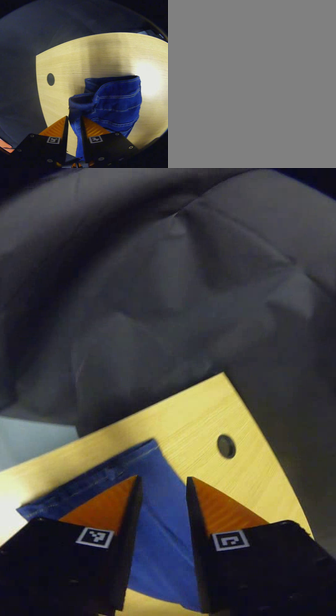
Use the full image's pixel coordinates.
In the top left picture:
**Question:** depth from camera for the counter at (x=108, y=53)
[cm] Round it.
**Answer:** 17 centimetres

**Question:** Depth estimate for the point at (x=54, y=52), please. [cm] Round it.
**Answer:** 28 centimetres

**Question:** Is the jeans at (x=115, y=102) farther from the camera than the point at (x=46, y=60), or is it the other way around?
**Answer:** the point at (x=46, y=60)

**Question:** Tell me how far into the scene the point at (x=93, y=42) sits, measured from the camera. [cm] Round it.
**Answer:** 19 centimetres

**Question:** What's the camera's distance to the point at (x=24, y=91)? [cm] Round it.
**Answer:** 30 centimetres

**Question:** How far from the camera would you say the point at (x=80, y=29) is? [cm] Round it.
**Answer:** 44 centimetres

